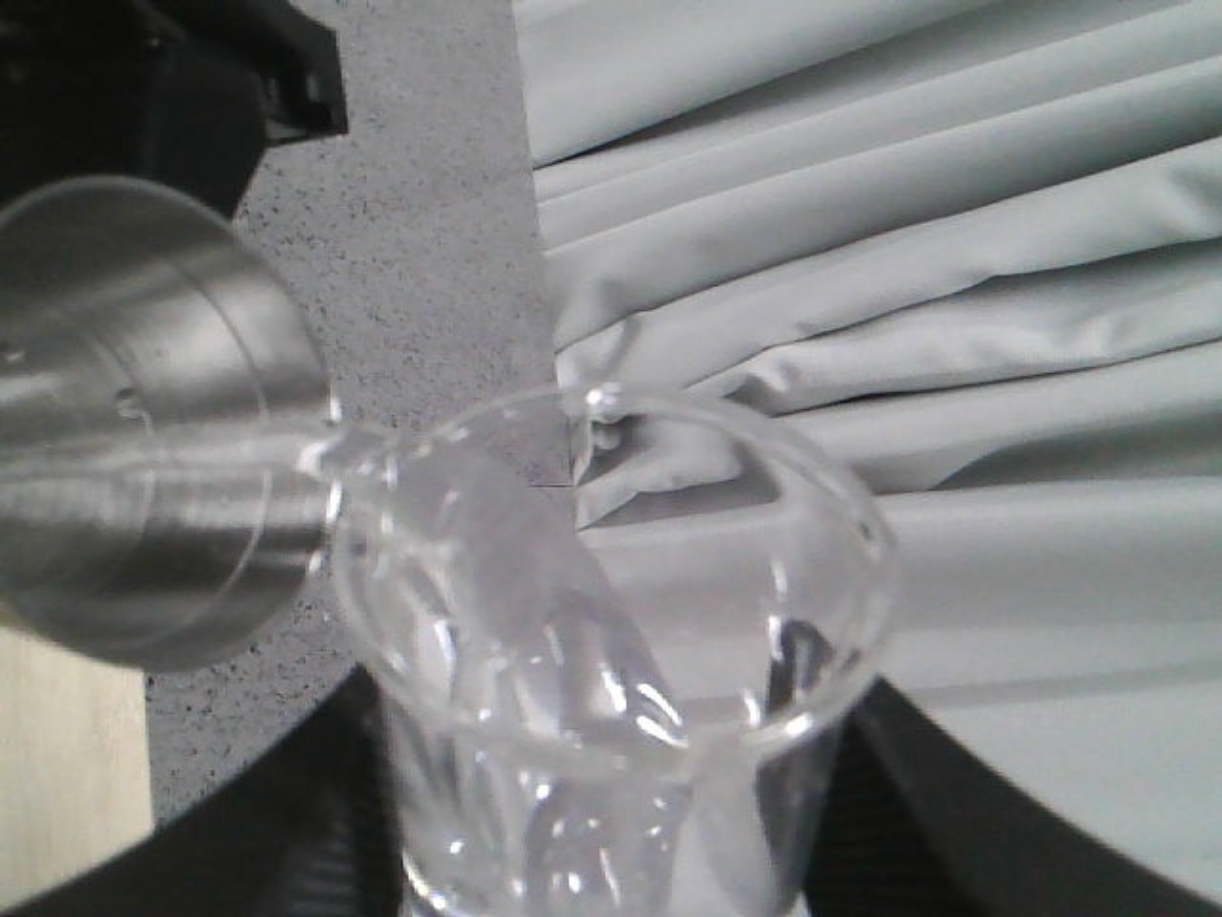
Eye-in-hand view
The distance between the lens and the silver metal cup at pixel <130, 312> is 9.7 cm.
